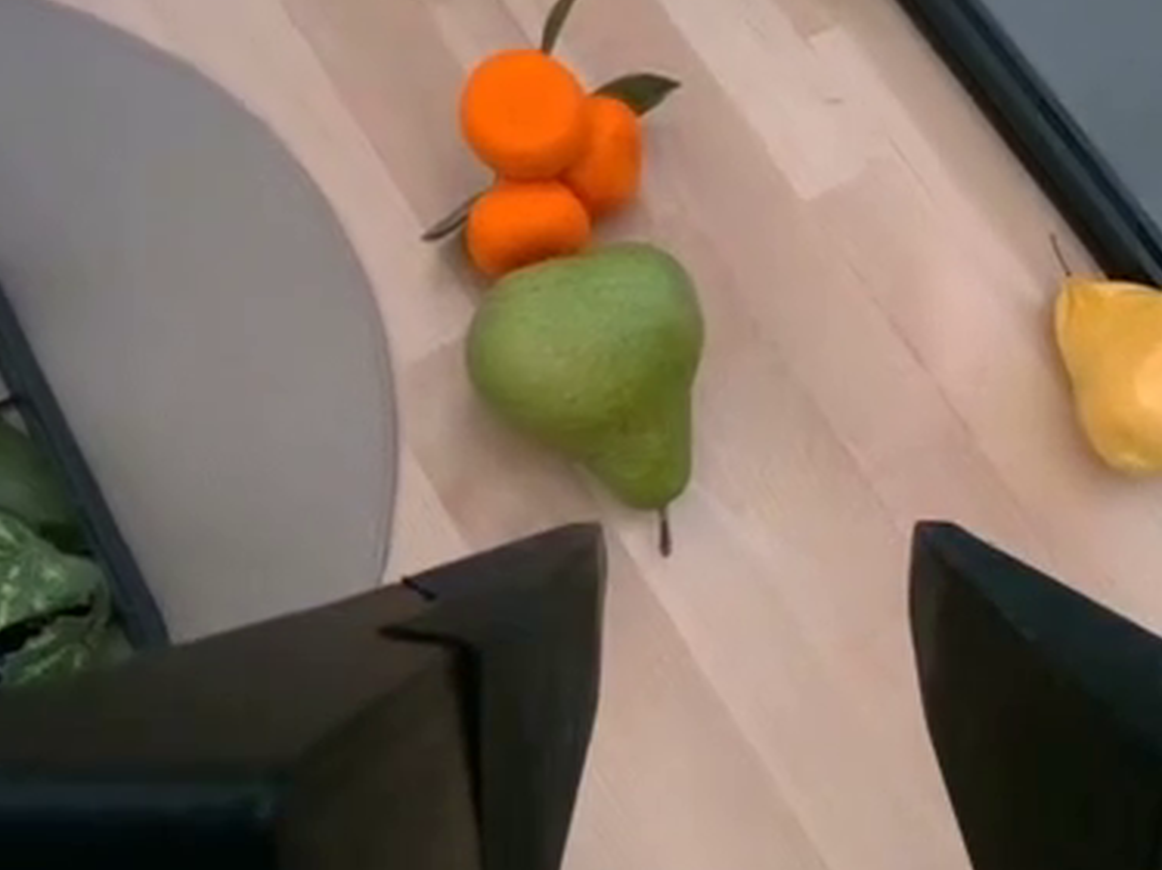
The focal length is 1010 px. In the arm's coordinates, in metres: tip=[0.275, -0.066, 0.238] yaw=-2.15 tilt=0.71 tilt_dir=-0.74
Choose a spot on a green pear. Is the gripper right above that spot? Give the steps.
Green pear: pixel (590, 360)
Going straight down, the gripper lands at: (579, 705)
Gap right in the picture ≈ -0.004 m
Gap up in the picture ≈ 0.099 m
Picture right, in the arm's axes = (cos(yaw), sin(yaw)) = (cos(-2.15), sin(-2.15)) = (-0.547, -0.837)
Picture up, in the arm's axes = (-sin(yaw), cos(yaw)) = (0.837, -0.547)
Move = gap right × picture right + gap up × picture up = -0.004 × (-0.547, -0.837) + 0.099 × (0.837, -0.547) = (0.085, -0.051) m
Target = tip + move = (0.275, -0.066) + (0.085, -0.051) = (0.360, -0.117) m
Distance to move = √(0.085² + (-0.051)²) = 0.099 m
Lined up (within 0.02 m)? 0.099 ≥ 0.02, so no
